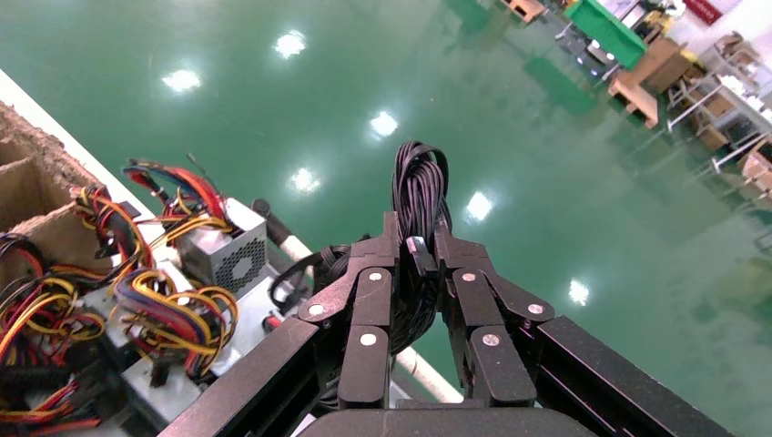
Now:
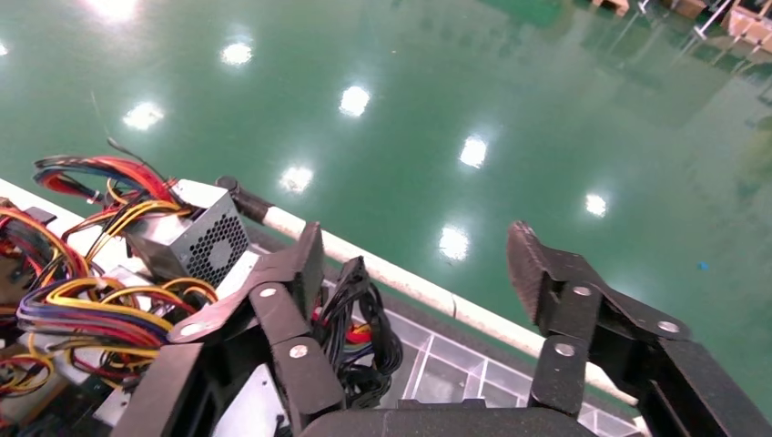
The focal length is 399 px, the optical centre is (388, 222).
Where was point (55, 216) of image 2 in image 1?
[139, 212]
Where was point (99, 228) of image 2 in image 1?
[163, 227]
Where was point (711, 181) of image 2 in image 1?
[688, 304]
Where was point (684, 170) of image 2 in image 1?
[666, 286]
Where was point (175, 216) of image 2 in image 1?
[220, 231]
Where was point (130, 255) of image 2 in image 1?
[170, 245]
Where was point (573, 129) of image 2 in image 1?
[575, 218]
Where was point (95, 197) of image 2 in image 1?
[159, 192]
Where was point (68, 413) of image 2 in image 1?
[104, 367]
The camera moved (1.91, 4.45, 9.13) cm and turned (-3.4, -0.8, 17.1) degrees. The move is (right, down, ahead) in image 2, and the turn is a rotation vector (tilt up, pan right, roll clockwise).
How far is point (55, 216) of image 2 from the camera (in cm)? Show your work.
Same point in image 1: (139, 212)
Lens distortion: small
With the camera's turn undone = (139, 212) rotated by (3.4, 0.8, -17.1) degrees = (152, 261)
Parallax in x = 152 - 55 = 97 px
Pixels from centre = 152 - 388 = -236 px
Depth = (focal length * move right - pixels from centre * move ahead) / parallax = (399 * 1.91 - (-236) * 9.13) / 97 = (762.09 - (-2154.68)) / 97 = 2916.77 / 97 = 30.1 cm
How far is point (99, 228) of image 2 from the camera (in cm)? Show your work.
Same point in image 1: (163, 227)
Lens distortion: small
With the camera's turn undone = (163, 227) rotated by (3.4, 0.8, -17.1) degrees = (179, 268)
Parallax in x = 179 - 99 = 80 px
Pixels from centre = 179 - 388 = -209 px
Depth = (focal length * move right - pixels from centre * move ahead) / parallax = (399 * 1.91 - (-209) * 9.13) / 80 = (762.09 - (-1908.17)) / 80 = 2670.26 / 80 = 33.4 cm
